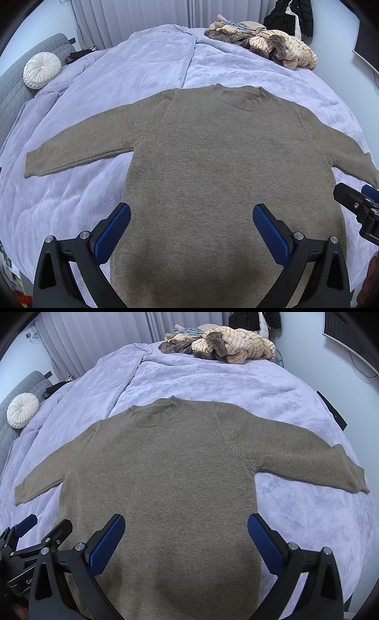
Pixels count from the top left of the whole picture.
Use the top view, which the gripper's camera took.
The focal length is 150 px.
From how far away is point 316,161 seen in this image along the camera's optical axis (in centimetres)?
21.6

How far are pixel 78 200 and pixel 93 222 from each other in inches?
2.12

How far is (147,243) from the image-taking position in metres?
0.162

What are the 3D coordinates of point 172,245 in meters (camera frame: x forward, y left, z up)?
(0.161, 0.022, -0.117)

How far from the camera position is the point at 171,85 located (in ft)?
1.200

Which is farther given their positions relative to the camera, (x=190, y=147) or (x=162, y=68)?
(x=162, y=68)

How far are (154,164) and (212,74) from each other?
31.5 centimetres

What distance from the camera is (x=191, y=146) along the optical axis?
24.6 cm

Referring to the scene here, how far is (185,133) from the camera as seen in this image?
258 millimetres

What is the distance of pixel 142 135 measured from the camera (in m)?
0.259

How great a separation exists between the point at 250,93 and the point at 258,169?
0.679 feet

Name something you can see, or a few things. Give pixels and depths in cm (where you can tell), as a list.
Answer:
- brown sweater [213,166]: 22.7 cm
- lilac blanket [132,71]: 42.4 cm
- grey headboard [11,92]
- round white cushion [42,69]

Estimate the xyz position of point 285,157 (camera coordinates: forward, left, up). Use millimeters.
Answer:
(225, -173, -5)

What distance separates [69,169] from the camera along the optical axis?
23.0cm

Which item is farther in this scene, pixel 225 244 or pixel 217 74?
pixel 217 74

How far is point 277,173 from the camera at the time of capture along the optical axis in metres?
0.211

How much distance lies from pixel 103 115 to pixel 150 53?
0.448 metres

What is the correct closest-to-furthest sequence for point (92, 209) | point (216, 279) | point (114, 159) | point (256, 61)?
point (216, 279) → point (92, 209) → point (114, 159) → point (256, 61)
